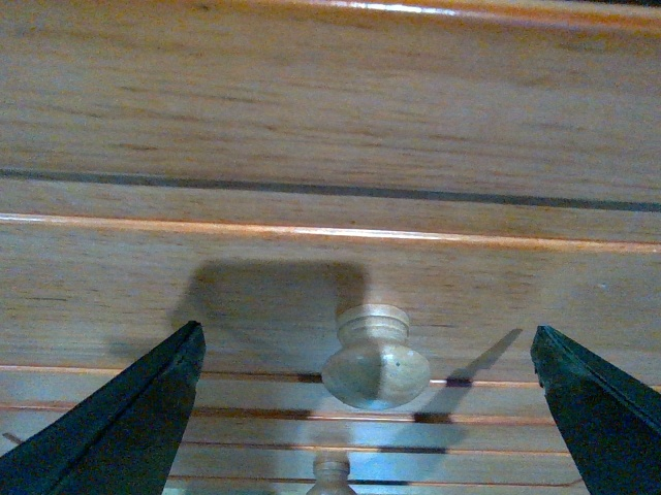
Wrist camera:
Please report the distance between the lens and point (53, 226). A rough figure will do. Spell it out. eighty-one millimetres
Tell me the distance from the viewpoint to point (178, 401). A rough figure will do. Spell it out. eighty-six millimetres
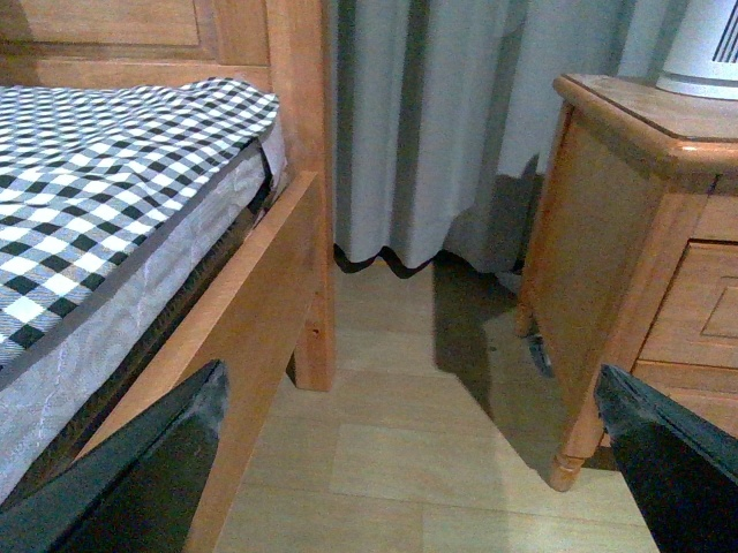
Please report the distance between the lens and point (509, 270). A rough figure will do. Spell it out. one thousand forty-three millimetres
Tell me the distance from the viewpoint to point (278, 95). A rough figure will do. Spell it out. five hundred twenty-two millimetres
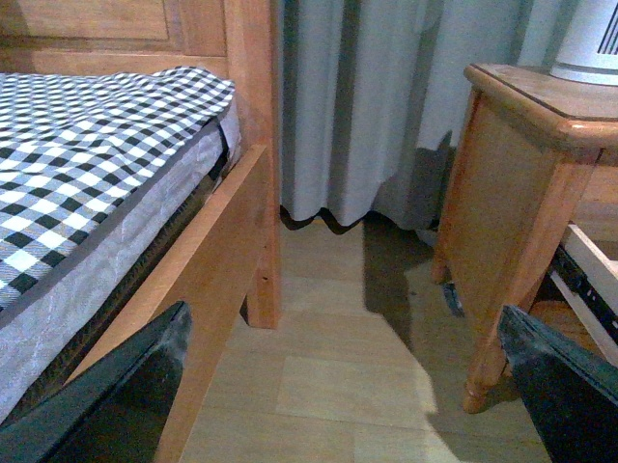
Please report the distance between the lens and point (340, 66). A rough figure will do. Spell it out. eight hundred eighty-four millimetres
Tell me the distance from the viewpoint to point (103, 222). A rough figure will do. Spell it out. two hundred thirty-nine millimetres
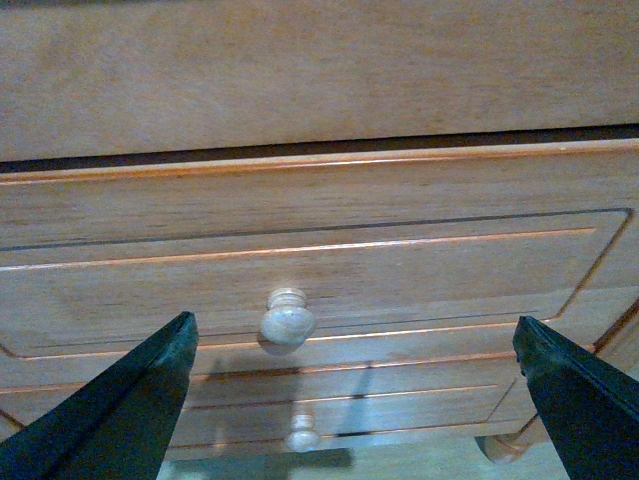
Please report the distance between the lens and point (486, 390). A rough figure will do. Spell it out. two hundred sixty-seven millimetres
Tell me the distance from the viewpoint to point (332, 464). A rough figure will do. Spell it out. four hundred nineteen millimetres
